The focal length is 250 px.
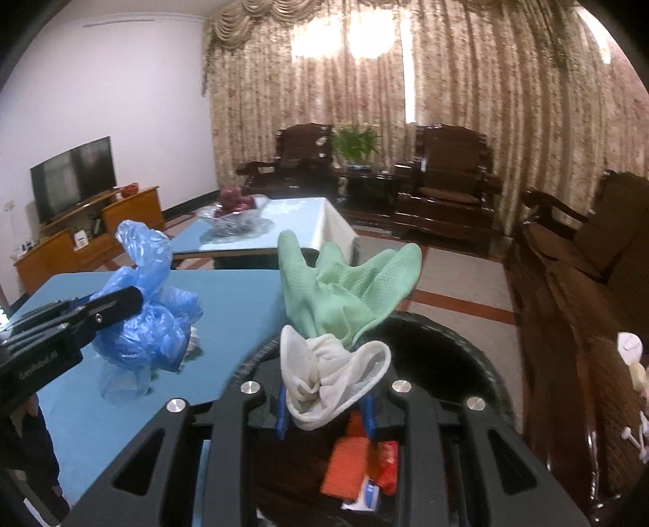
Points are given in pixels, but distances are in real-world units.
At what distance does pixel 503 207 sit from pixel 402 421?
2683 mm

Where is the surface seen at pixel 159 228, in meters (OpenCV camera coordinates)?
(-2.083, -0.594, 2.594)

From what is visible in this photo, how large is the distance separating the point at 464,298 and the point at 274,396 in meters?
1.365

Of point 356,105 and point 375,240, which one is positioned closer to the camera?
point 375,240

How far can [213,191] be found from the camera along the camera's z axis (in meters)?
3.676

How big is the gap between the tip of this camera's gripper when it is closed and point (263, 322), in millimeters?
295

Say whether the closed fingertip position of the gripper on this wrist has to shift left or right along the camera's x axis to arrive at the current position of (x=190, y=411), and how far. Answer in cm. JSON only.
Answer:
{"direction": "left", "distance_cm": 4.4}

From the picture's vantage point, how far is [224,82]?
105.75 inches

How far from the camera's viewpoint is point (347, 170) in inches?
82.39

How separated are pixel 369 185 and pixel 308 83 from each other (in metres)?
1.565

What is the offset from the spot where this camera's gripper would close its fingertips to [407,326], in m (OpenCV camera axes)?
(0.115, 0.036, 0.204)

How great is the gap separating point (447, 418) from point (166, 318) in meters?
0.148

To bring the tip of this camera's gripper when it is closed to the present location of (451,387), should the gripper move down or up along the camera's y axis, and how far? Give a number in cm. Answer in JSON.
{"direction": "down", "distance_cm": 11.9}

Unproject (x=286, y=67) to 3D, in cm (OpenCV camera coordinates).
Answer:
(-47.1, -258.8, 225.2)

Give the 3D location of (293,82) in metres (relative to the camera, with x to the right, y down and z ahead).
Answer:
(-0.382, -2.355, 2.328)

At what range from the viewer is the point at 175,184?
297.6cm

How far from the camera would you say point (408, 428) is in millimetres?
58

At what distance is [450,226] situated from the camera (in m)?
1.642

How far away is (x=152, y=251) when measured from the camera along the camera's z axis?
14.0 cm

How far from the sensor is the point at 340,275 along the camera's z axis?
0.139 metres

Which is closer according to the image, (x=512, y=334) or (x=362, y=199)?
(x=512, y=334)

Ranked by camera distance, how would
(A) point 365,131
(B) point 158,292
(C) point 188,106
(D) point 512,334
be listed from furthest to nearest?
(C) point 188,106
(A) point 365,131
(D) point 512,334
(B) point 158,292

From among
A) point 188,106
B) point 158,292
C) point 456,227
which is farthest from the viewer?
point 188,106

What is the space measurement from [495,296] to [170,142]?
13.316ft

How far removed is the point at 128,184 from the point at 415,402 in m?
3.565

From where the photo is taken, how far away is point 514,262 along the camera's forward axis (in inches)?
47.80

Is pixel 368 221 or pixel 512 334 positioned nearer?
pixel 512 334
